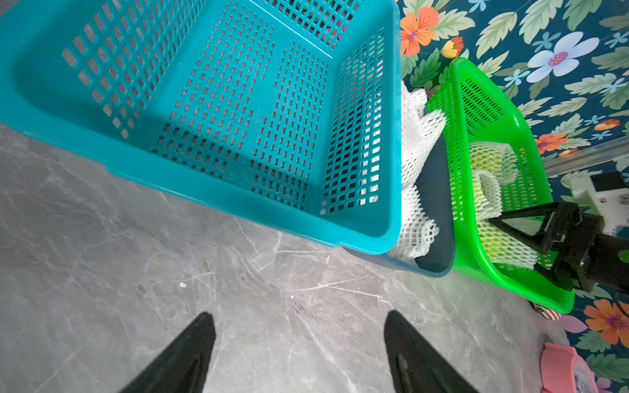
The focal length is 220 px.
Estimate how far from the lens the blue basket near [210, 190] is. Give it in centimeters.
about 12.4 centimeters
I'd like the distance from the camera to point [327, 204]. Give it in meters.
about 0.258 meters
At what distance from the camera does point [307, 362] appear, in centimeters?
about 22.4 centimeters
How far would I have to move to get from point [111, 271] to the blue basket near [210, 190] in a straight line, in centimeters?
about 12.8 centimeters
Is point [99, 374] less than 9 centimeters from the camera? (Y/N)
N
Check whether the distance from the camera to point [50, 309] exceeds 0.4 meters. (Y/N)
N
